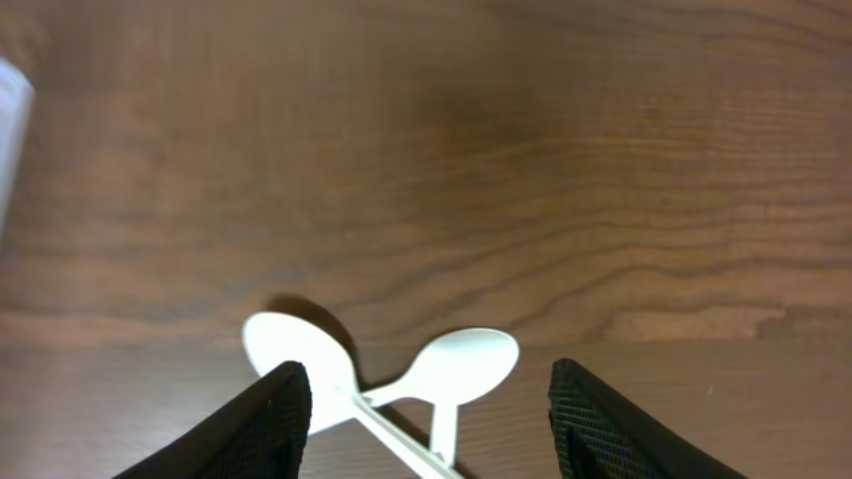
How far ahead of the fingertips is the spoon seen at (276,331), measured along the gripper's pointing direction?
Answer: around 114 mm
Which way should the end effector shift to line up with the spoon seen at (276,331), left or right?
Answer: left
